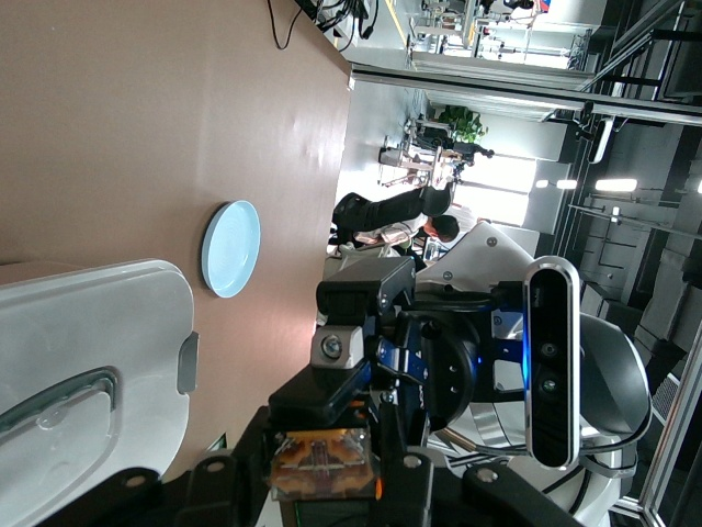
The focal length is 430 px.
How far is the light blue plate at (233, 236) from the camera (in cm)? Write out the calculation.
True size ≈ 17.8 cm
Edge pixels: (230, 203), (230, 296)
Apparent size = 296 - 203 = 93 px
Depth = focal length × true size / apparent size = 430 × 17.8 / 93 = 82.3 cm
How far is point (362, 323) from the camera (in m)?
0.19
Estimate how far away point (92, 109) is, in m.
0.46
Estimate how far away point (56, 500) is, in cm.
31.3
